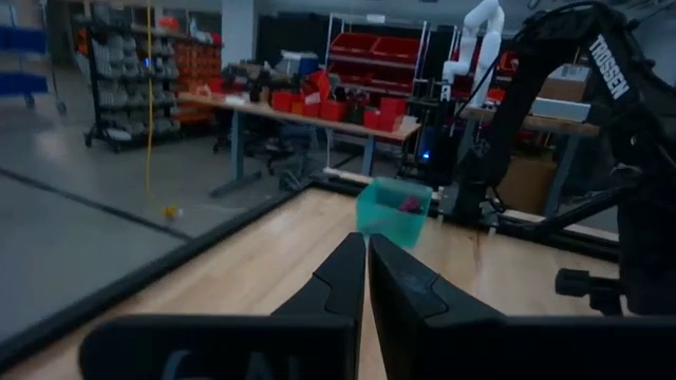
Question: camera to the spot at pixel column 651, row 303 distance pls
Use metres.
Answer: 0.346 m

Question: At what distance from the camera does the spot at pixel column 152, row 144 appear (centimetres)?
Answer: 392.7 cm

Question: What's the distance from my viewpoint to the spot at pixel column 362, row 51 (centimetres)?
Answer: 410.7 cm

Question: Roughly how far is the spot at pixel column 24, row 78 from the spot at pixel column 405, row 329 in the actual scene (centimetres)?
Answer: 532.3 cm

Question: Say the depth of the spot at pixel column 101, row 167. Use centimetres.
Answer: 314.6 cm

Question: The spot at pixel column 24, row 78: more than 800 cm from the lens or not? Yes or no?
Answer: no

